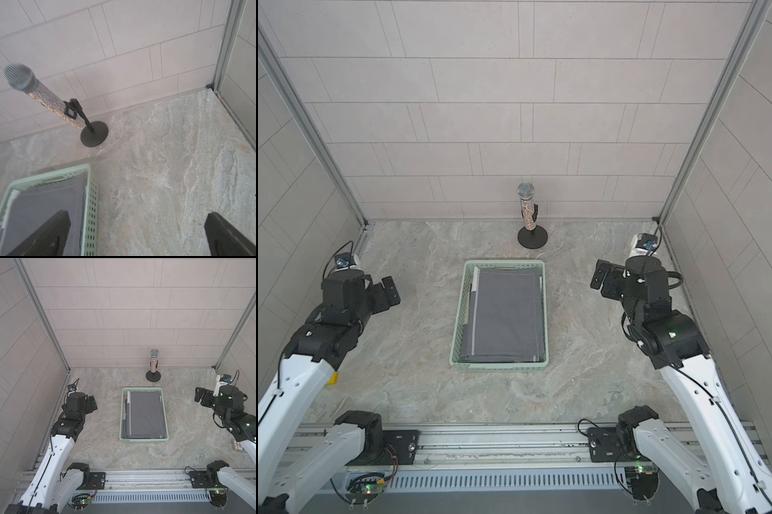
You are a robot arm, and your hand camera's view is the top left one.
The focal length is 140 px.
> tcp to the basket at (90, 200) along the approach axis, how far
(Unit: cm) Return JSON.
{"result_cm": 19.4}
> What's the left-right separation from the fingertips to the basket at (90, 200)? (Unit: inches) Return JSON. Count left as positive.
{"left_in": 4.8}
